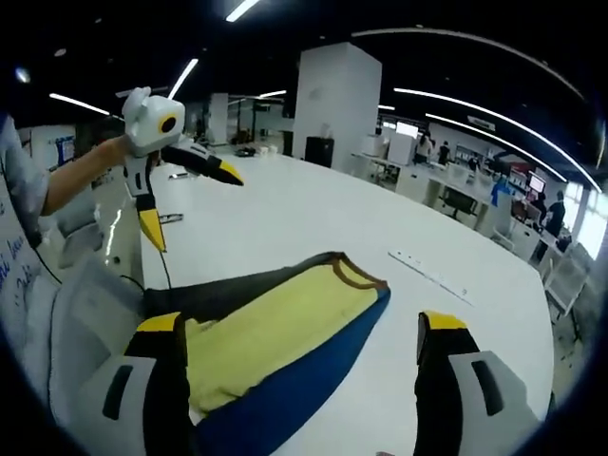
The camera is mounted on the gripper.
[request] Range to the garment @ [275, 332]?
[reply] About 28.6 centimeters.
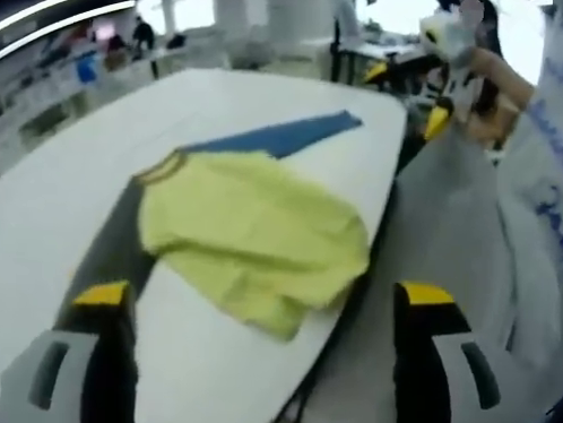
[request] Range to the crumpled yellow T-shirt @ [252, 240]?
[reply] About 30.8 centimeters.
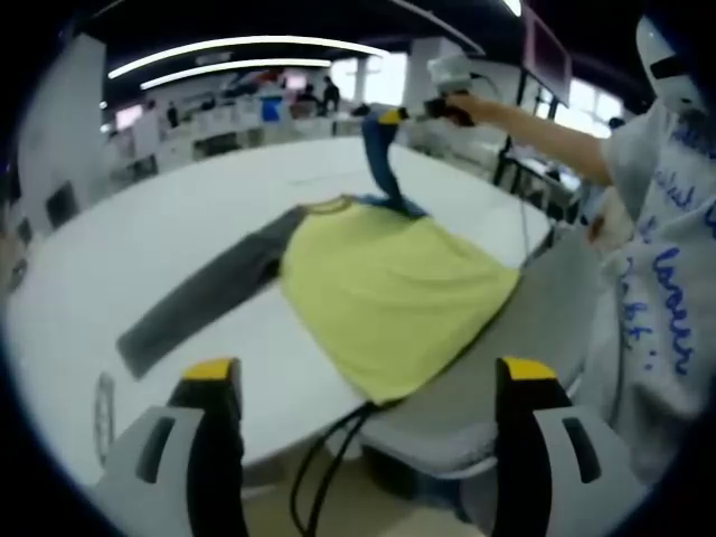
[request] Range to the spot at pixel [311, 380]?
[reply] About 22.7 centimeters.
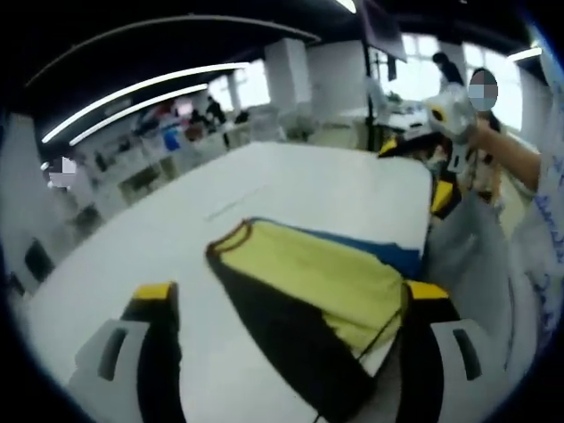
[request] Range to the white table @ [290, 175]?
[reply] About 73.4 centimeters.
